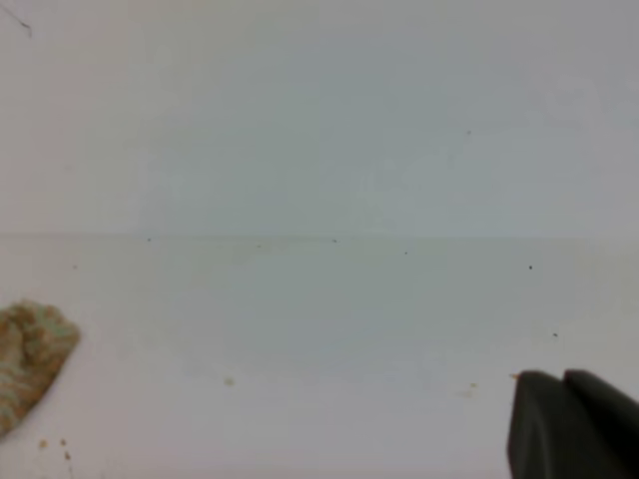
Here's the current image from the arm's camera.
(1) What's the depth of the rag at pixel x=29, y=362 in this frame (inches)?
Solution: Approximately 16.4 inches.
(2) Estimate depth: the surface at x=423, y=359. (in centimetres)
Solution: Approximately 43.5 centimetres.
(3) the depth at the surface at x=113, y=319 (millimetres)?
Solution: It's roughly 470 millimetres from the lens.
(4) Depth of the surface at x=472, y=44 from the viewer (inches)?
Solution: It's roughly 19.7 inches from the lens.
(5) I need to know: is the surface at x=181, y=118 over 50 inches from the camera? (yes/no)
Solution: no
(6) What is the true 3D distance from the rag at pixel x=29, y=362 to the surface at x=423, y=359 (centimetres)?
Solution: Somewhere around 27.2 centimetres.
